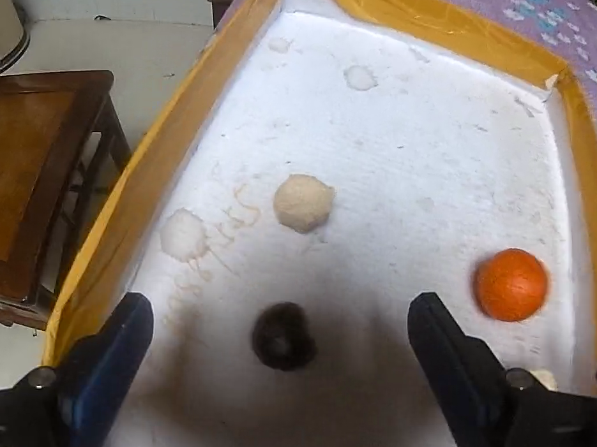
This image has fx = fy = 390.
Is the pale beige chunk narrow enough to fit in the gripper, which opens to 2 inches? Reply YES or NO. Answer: YES.
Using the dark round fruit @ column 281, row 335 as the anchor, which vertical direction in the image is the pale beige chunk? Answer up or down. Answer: up
